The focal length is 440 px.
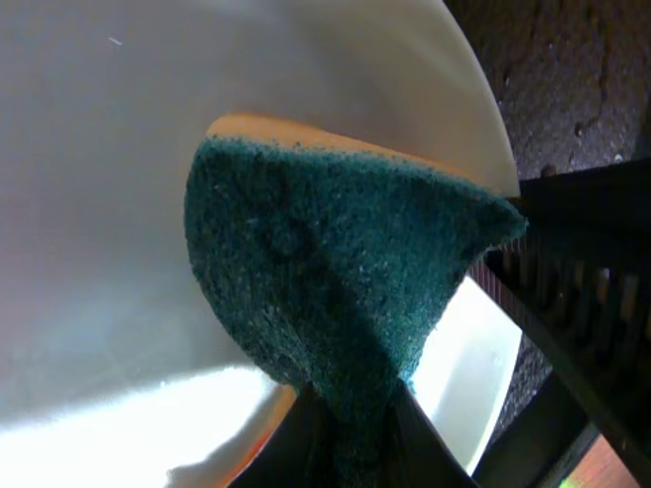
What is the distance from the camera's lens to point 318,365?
8.4 cm

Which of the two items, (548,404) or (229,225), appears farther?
(548,404)

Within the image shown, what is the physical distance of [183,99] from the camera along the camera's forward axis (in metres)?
0.084

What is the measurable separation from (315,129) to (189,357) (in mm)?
56

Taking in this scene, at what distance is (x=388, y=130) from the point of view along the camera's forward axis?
101 millimetres

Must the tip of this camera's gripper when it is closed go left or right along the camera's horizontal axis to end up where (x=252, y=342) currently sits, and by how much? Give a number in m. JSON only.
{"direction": "left", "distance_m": 0.021}

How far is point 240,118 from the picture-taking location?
8.9 centimetres

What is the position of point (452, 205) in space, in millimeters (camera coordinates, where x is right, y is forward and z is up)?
(24, 83, 7)

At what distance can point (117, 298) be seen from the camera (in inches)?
3.45

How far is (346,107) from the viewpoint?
9.7 centimetres

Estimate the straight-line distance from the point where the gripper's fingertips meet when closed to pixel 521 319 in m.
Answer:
0.042

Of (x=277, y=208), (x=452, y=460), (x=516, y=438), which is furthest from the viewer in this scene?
(x=516, y=438)

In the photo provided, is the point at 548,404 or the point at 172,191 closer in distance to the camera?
the point at 172,191

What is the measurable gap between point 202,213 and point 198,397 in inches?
1.76

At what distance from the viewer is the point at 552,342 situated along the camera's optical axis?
8.7 cm

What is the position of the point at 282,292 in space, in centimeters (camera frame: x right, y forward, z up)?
(-0.8, 8.4, -0.9)

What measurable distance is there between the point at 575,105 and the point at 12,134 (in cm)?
13.1

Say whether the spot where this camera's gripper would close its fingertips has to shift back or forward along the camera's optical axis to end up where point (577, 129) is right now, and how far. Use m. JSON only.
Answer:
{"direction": "forward", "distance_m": 0.027}

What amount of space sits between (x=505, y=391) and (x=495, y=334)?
20mm

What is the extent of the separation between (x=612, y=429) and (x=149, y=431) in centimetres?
9.5

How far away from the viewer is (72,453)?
0.093 metres

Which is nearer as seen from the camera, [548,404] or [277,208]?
[277,208]

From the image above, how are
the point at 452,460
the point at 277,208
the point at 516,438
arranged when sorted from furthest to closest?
the point at 516,438 → the point at 277,208 → the point at 452,460

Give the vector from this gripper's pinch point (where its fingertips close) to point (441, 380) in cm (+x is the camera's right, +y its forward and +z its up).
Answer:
(2.7, 2.8, -0.5)

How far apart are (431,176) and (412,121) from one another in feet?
0.076

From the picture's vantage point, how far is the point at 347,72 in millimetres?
93

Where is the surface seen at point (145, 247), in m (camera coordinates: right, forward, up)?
(-0.034, 0.086, -0.001)
